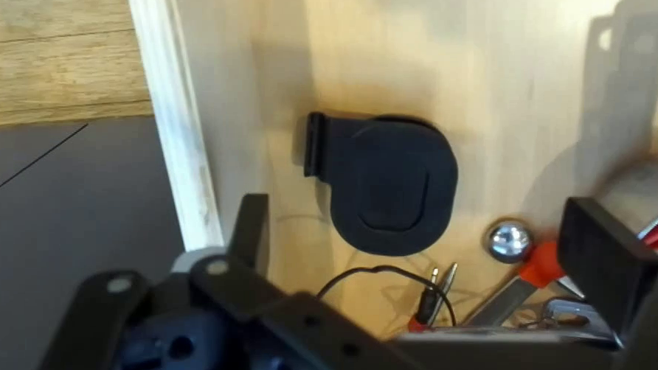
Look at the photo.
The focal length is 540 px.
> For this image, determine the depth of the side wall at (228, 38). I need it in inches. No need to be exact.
7 in.
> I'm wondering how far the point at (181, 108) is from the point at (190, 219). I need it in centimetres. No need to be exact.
4 cm.
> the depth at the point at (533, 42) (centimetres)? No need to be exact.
22 cm.
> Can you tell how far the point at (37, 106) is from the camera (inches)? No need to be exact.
44 in.
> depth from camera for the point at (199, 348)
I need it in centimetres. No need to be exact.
12 cm.
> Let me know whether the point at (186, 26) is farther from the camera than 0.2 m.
No.
